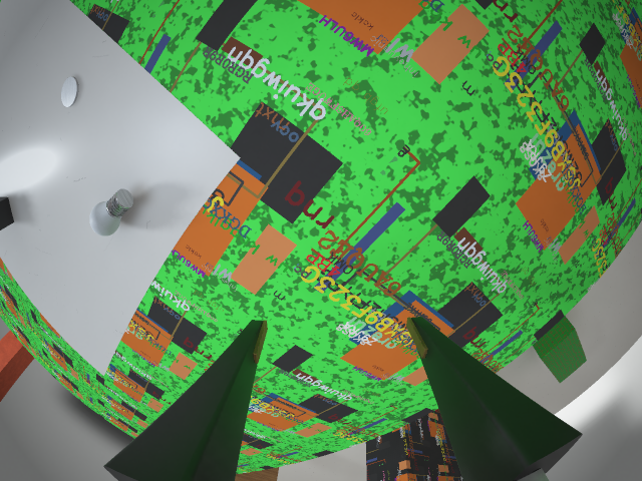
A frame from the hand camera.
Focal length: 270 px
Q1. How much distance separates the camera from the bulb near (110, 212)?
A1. Approximately 12.8 cm.

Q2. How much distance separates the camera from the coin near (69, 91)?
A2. Approximately 10.6 cm.

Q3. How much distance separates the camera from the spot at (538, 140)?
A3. Approximately 10.9 cm.

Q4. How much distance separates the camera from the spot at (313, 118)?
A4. Approximately 11.8 cm.

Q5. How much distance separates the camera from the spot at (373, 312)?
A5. Approximately 16.6 cm.

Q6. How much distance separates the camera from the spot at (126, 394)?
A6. Approximately 28.0 cm.

